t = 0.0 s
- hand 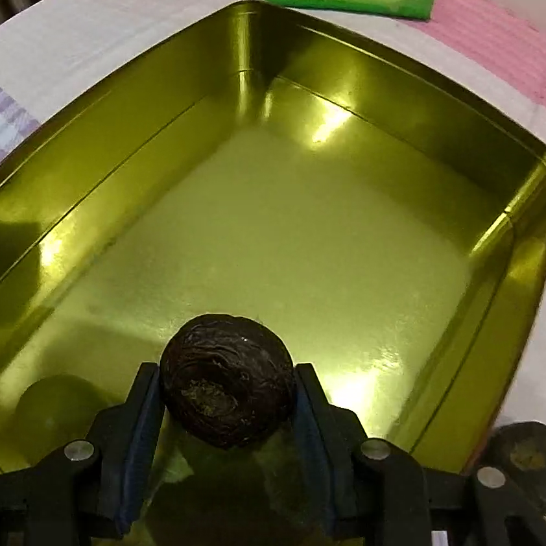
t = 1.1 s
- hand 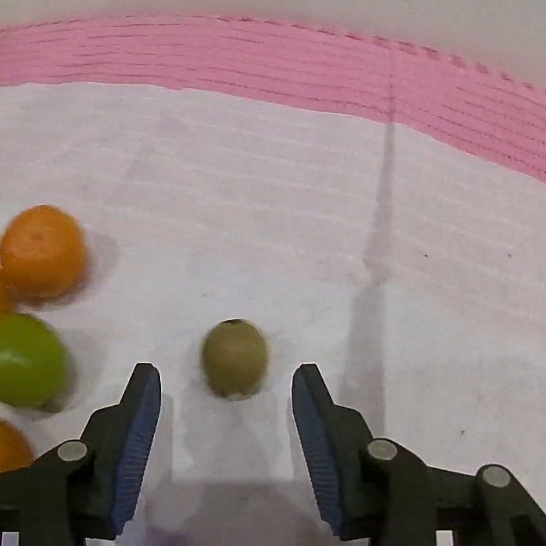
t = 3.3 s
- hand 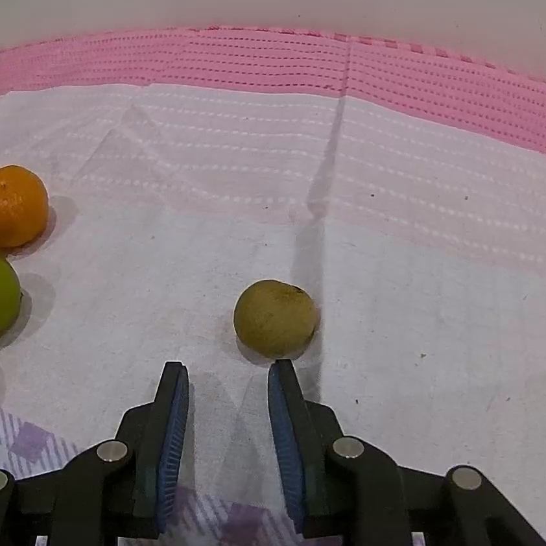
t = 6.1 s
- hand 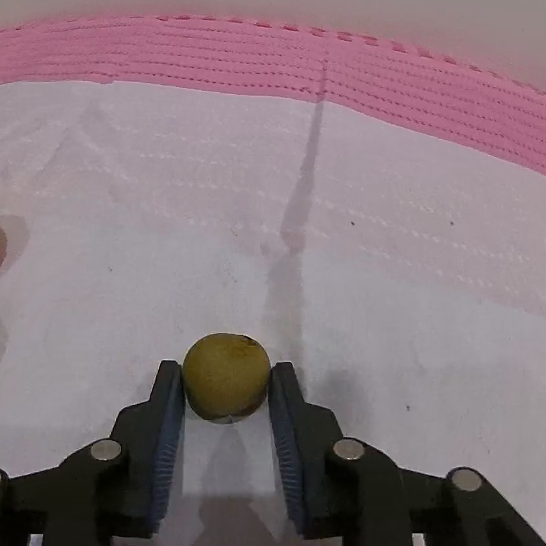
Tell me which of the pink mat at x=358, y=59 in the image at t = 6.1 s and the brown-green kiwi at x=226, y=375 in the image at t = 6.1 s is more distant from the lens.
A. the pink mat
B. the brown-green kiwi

A

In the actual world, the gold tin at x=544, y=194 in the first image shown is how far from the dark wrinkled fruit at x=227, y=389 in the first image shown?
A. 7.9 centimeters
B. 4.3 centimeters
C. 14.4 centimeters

C

